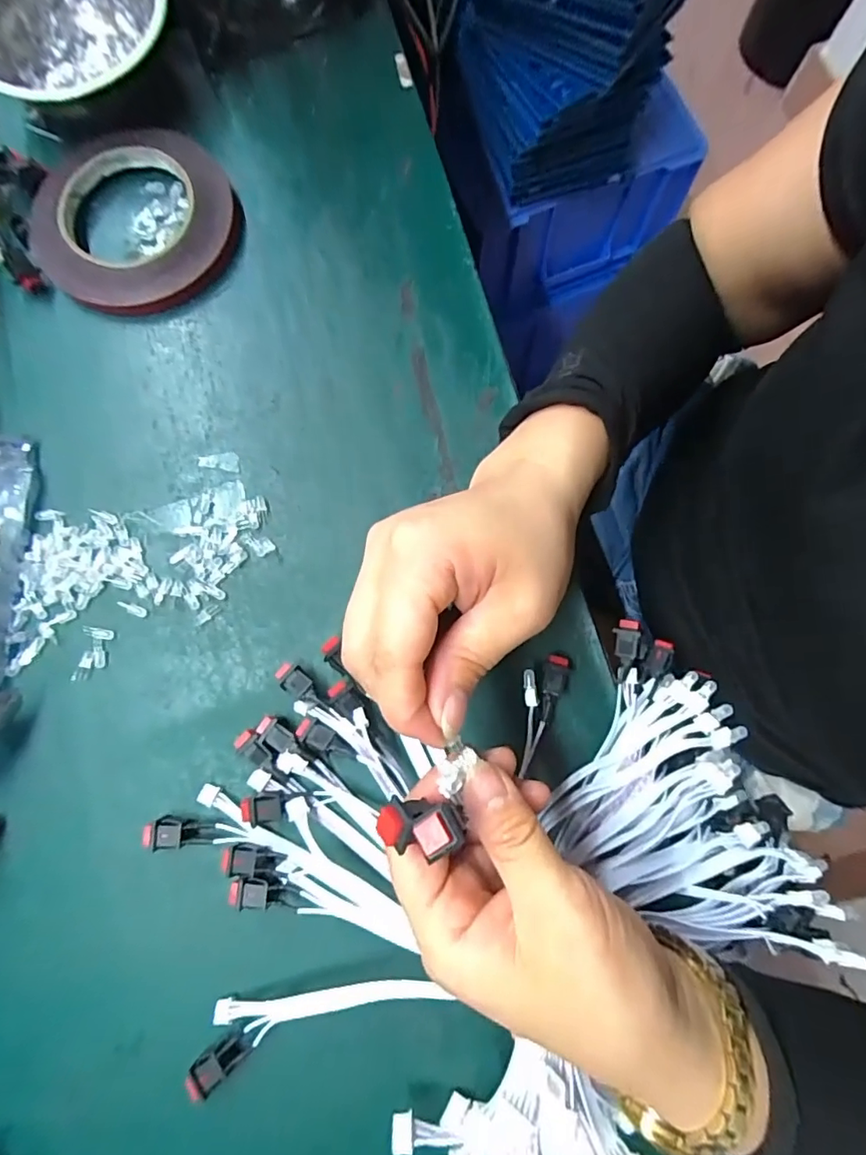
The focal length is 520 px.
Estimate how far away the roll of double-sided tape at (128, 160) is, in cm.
31.8
